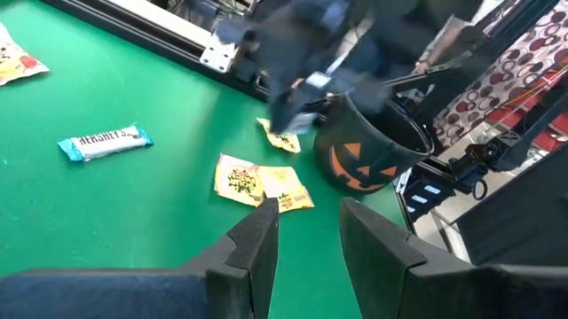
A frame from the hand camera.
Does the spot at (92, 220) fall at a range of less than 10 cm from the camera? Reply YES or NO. NO
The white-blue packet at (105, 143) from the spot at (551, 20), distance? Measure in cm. 295.1 cm
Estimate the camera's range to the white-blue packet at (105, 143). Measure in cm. 32.8 cm
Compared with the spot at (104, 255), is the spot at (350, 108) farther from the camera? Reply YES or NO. YES
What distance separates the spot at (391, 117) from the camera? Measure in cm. 53.9 cm
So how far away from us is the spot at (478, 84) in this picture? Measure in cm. 246.5 cm
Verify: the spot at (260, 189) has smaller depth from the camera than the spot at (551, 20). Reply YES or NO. YES
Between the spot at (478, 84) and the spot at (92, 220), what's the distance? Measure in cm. 296.1 cm
